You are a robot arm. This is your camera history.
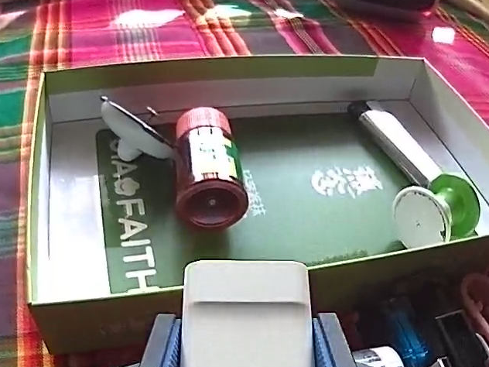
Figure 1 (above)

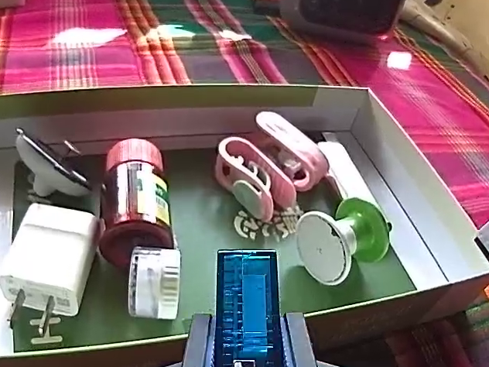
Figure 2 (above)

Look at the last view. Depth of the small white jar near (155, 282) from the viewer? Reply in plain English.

Roughly 171 mm from the viewpoint.

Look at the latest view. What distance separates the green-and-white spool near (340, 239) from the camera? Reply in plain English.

Maybe 198 mm.

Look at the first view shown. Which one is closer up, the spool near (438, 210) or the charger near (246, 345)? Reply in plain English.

The charger, I think.

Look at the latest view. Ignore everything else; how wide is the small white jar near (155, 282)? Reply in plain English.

Roughly 19 mm.

